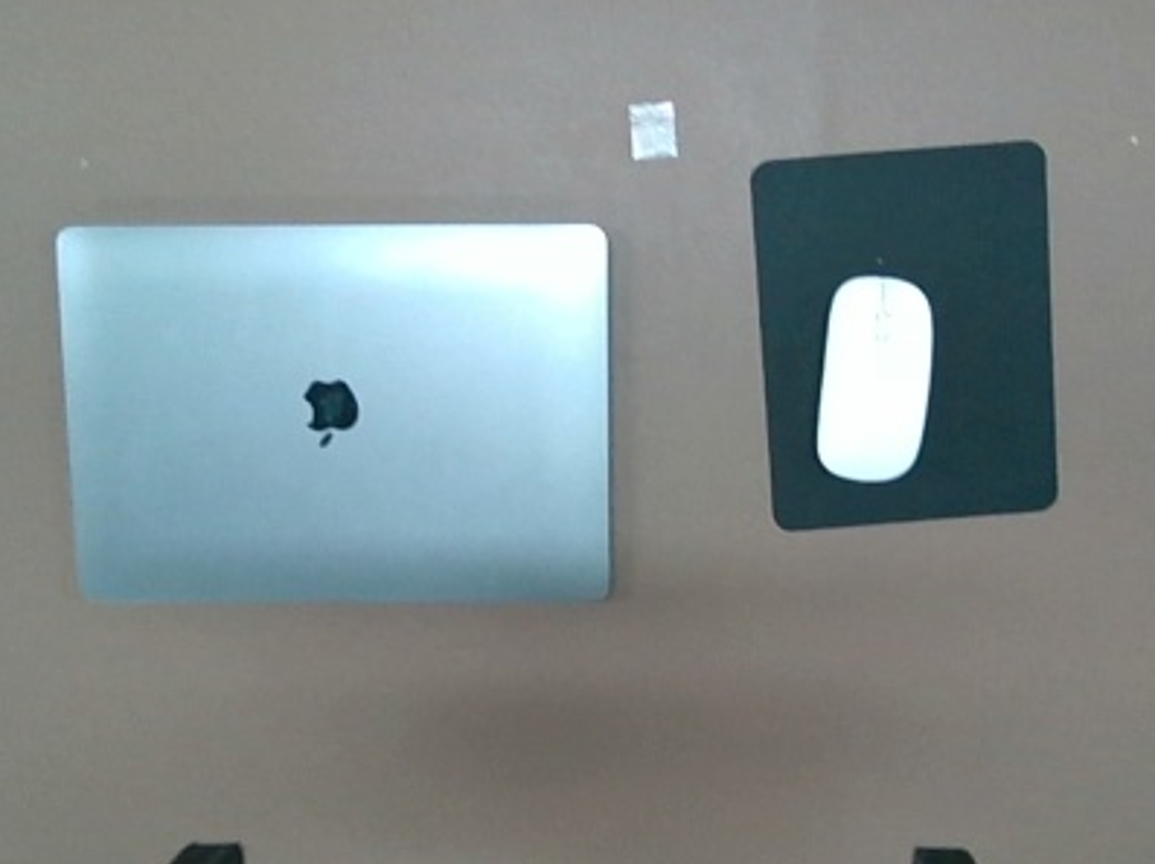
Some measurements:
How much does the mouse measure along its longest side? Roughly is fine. 12 centimetres.
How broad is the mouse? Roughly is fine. 6 centimetres.
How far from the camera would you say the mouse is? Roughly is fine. 63 centimetres.
